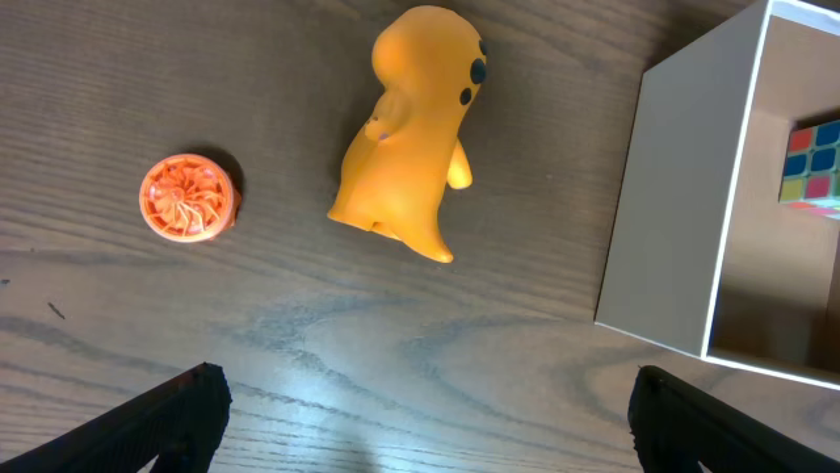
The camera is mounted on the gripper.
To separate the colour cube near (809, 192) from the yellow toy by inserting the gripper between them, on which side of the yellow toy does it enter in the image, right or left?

Right.

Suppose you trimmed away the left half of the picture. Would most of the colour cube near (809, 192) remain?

Yes.

